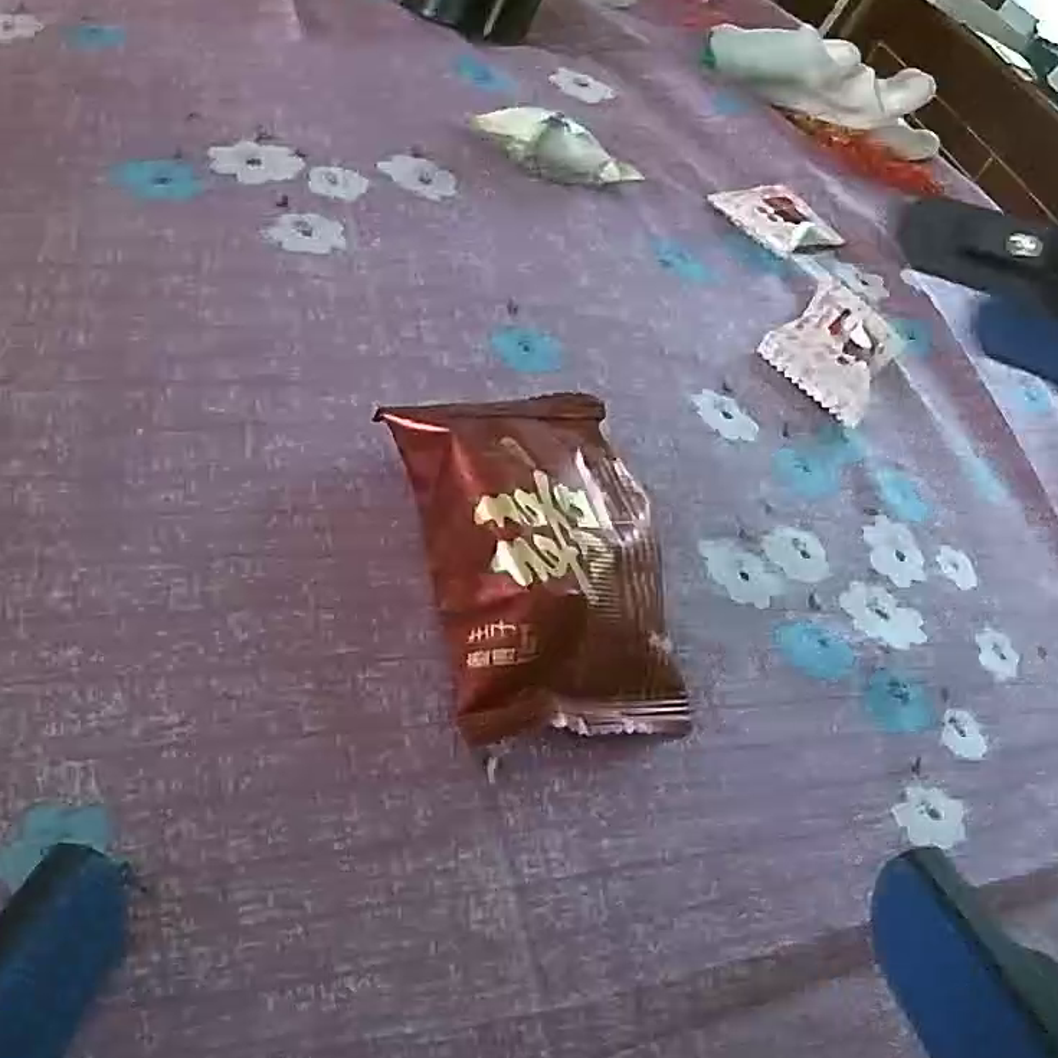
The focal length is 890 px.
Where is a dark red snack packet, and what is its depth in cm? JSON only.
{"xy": [544, 573], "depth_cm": 14.8}
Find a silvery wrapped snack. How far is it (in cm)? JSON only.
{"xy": [553, 144], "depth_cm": 26.1}
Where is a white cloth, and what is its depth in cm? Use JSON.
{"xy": [829, 71], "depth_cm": 38.4}
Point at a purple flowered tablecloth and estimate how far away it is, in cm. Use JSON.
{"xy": [140, 546], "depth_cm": 14.1}
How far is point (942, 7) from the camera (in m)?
0.986
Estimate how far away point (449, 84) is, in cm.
28.3
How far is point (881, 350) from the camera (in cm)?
28.5
